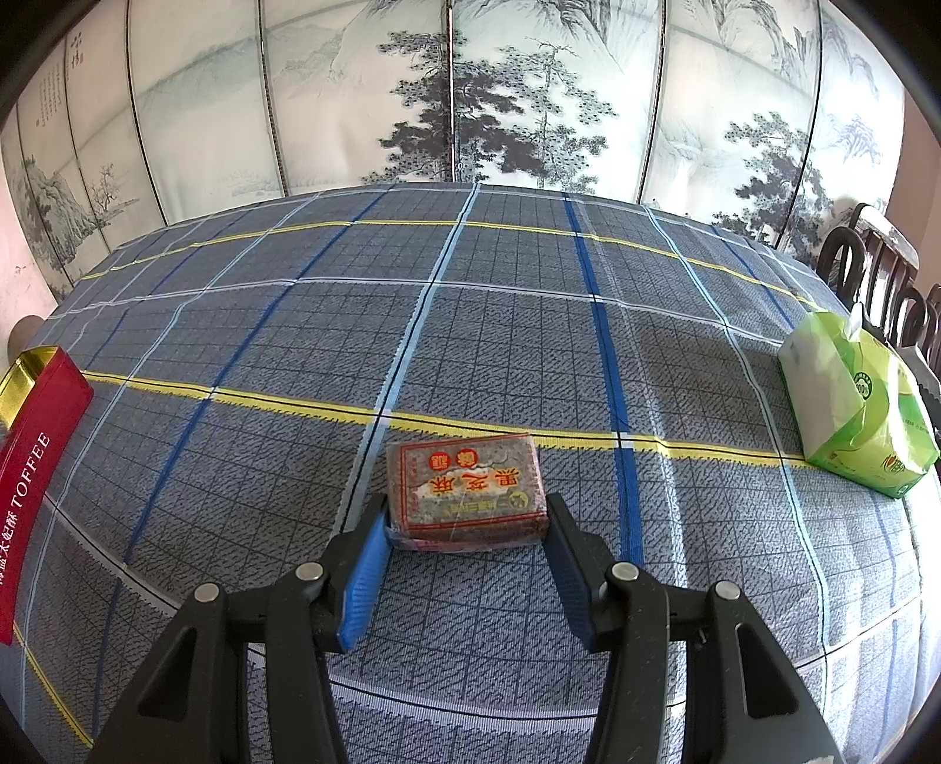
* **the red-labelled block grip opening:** 48 millimetres
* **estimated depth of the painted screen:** 579 millimetres
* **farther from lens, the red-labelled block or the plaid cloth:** the plaid cloth
